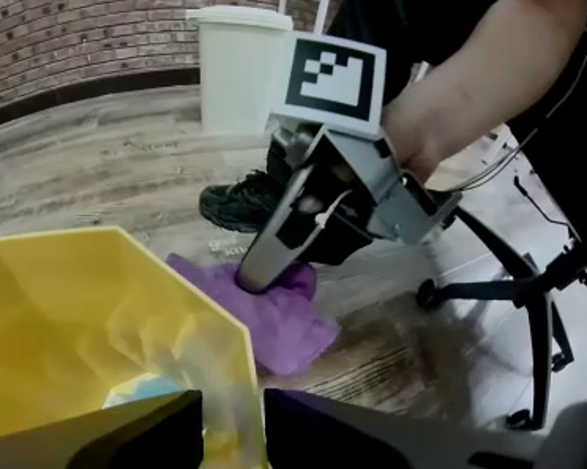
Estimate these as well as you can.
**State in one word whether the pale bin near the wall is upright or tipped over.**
Upright

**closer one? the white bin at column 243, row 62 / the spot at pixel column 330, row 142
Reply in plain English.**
Between the white bin at column 243, row 62 and the spot at pixel column 330, row 142, the one that comes first in depth is the spot at pixel column 330, row 142.

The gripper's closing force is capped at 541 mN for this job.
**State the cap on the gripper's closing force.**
541 mN

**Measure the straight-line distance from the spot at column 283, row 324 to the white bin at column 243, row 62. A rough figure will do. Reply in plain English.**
The white bin at column 243, row 62 lies at a distance from the spot at column 283, row 324 of about 0.82 meters.

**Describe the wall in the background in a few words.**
A brick wall

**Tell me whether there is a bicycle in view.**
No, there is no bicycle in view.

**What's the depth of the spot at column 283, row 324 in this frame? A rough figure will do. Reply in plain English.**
The spot at column 283, row 324 has a depth from the camera of 0.18 meters.

